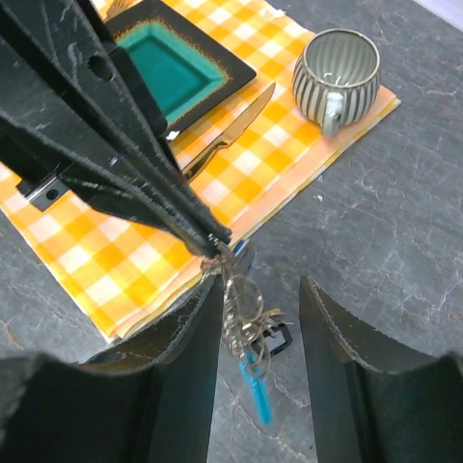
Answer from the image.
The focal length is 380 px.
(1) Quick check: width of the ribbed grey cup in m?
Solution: 0.107
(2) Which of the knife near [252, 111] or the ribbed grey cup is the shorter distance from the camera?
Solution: ribbed grey cup
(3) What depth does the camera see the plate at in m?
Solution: 0.483
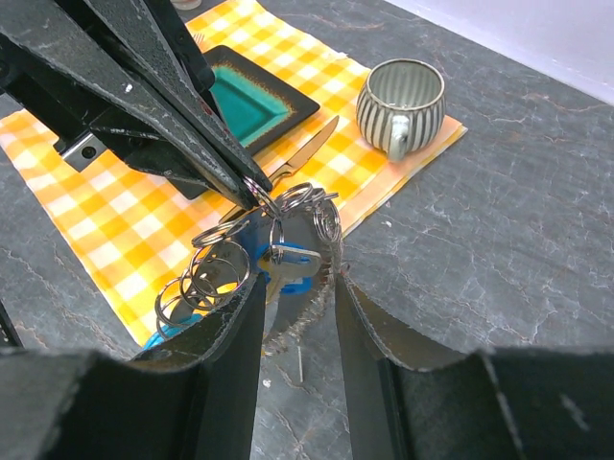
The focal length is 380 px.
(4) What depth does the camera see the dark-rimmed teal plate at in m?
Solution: 0.493
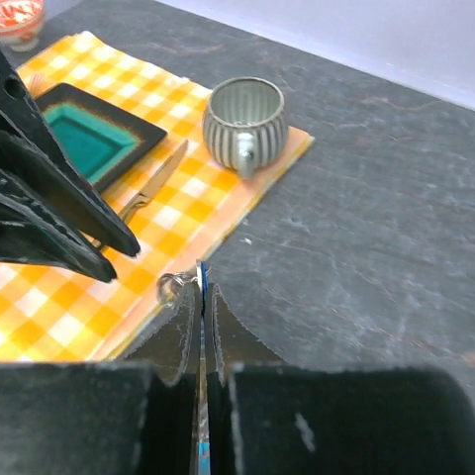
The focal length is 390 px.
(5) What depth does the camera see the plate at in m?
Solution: 0.504
